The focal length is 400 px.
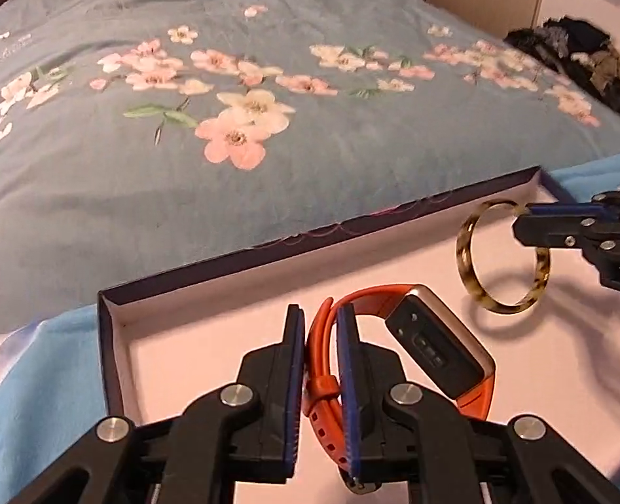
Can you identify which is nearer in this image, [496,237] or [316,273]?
[316,273]

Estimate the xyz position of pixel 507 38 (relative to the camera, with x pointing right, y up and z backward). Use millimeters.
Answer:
(876, 922, -1439)

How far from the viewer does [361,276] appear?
228 mm

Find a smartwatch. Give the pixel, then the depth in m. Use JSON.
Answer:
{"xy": [444, 349], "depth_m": 0.128}

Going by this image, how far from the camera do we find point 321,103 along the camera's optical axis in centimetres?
50.4

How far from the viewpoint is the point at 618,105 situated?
113.0 centimetres

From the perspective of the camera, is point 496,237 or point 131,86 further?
point 131,86

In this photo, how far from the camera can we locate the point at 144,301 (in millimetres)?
193

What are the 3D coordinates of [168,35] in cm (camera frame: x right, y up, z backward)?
(-26.7, 39.6, -63.9)

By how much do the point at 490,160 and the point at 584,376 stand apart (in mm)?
335

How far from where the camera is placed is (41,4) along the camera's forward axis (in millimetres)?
969

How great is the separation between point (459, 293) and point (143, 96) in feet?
1.363

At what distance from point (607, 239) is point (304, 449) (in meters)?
0.169

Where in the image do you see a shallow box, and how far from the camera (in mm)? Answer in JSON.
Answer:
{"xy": [196, 280], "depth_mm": 201}

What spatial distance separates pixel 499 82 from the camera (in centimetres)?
64.8

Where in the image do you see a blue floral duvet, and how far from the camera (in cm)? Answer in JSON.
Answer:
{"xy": [182, 107], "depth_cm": 42.9}

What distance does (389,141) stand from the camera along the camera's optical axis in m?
0.440

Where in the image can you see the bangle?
(471, 277)

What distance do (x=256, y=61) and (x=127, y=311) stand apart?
1.867 feet

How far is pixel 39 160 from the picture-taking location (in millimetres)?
358

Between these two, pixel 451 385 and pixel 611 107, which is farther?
pixel 611 107
